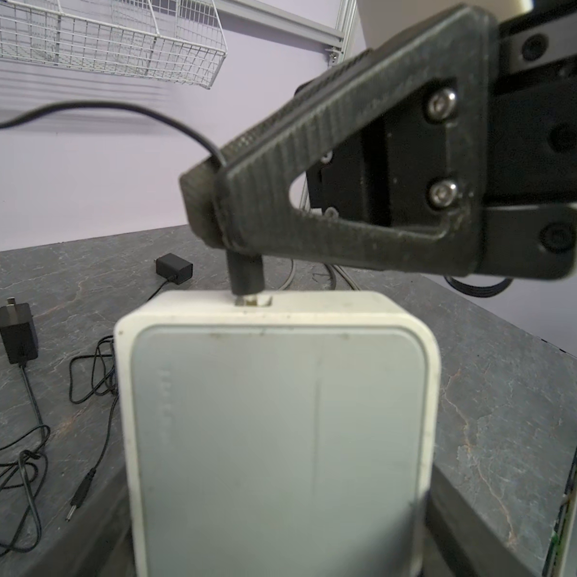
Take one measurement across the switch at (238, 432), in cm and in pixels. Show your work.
True span ~ 7.1 cm
Edges: (122, 432), (435, 432)
Span in pixels = 435 - 122 = 313 px
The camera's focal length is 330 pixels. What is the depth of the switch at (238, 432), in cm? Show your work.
Depth = focal length * true span / span in pixels = 330 * 7.1 / 313 = 7.5 cm
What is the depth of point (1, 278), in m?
0.46
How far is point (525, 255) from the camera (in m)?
0.09
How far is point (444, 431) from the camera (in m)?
0.38
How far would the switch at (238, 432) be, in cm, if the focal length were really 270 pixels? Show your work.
Depth = focal length * true span / span in pixels = 270 * 7.1 / 313 = 6.1 cm
